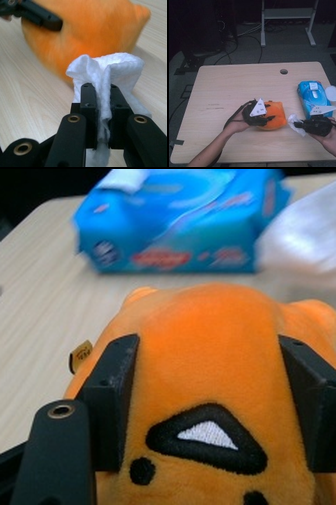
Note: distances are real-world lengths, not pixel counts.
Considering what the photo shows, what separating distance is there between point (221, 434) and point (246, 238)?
216mm

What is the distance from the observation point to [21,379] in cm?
28.4

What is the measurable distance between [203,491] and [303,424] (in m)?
0.031

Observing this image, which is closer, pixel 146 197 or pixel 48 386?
pixel 48 386

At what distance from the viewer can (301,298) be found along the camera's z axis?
9.91 inches

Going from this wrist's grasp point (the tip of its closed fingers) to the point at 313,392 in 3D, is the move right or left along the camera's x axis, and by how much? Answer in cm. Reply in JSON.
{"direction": "right", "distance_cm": 2.3}

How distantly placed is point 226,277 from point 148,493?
0.246m

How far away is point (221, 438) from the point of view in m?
0.080

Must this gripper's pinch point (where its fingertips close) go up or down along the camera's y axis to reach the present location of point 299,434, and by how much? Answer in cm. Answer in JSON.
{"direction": "down", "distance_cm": 1.8}

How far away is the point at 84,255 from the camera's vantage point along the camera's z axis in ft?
1.098

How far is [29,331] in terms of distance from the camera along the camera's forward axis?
324mm

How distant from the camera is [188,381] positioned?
89 mm

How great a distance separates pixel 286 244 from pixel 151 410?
0.103m

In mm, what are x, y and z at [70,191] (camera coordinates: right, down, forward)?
(-368, -549, 1159)

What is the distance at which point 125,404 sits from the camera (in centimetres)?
8.1

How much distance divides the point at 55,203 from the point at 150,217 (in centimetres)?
33.2

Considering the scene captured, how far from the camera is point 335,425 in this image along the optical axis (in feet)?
0.232

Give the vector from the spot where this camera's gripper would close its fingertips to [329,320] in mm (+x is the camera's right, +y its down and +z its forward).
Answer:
(70, -16, 41)

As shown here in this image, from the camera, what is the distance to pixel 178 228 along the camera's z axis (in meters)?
0.272

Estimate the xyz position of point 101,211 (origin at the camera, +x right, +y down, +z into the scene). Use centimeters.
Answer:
(-6.6, -12.5, 30.5)

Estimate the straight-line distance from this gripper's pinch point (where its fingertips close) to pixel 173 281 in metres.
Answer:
0.210

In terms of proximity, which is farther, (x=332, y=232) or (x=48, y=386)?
(x=48, y=386)

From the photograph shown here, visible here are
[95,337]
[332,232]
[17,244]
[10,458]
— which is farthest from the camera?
[17,244]

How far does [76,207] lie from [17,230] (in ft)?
0.343

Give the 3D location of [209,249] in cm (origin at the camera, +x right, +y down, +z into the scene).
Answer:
(3.8, -8.0, 27.7)

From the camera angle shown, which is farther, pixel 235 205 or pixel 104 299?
pixel 104 299

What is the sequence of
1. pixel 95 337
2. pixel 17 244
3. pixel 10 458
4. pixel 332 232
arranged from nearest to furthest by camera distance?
1. pixel 10 458
2. pixel 332 232
3. pixel 95 337
4. pixel 17 244
